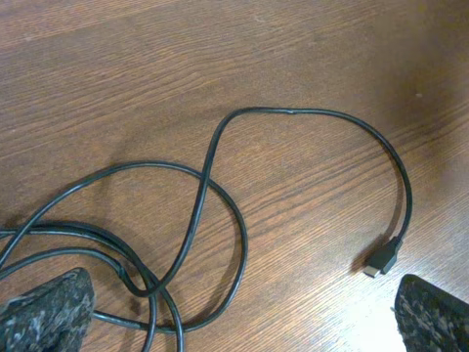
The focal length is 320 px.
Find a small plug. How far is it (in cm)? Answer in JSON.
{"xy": [381, 260], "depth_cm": 30.5}
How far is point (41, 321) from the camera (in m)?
0.070
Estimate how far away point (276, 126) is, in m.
0.333
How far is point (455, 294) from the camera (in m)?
0.321
